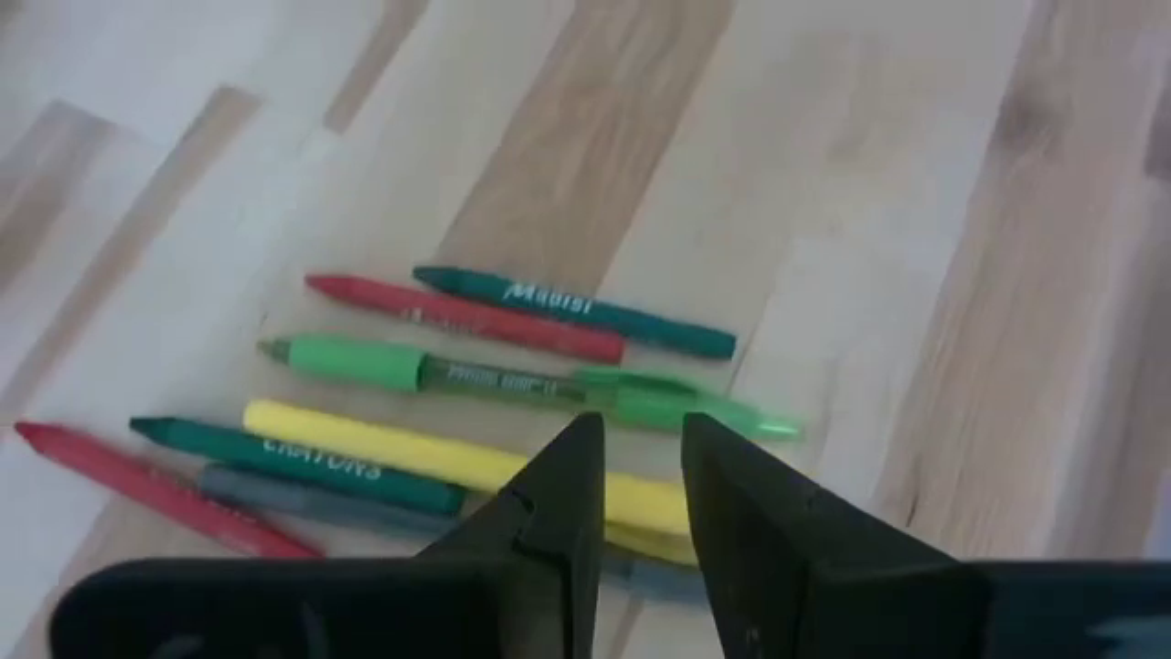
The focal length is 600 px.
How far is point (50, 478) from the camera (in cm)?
15.1
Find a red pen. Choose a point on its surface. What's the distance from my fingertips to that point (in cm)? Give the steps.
Where the fingertips would meet: at (645, 437), depth ≈ 10.9 cm
Red pen: at (436, 310), depth ≈ 15.8 cm
Ahead = object depth − fingertip depth = 15.8 − 10.9 = 4.9 cm
Right of the fingertips ≈ -5.1 cm
Down from the fingertips ≈ -2.5 cm
Total distance = √(ahead² + right² + down²) = √(4.9² + (-5.1)² + (-2.5)²) = 7.5 cm
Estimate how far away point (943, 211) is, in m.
0.173
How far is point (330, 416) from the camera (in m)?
0.150
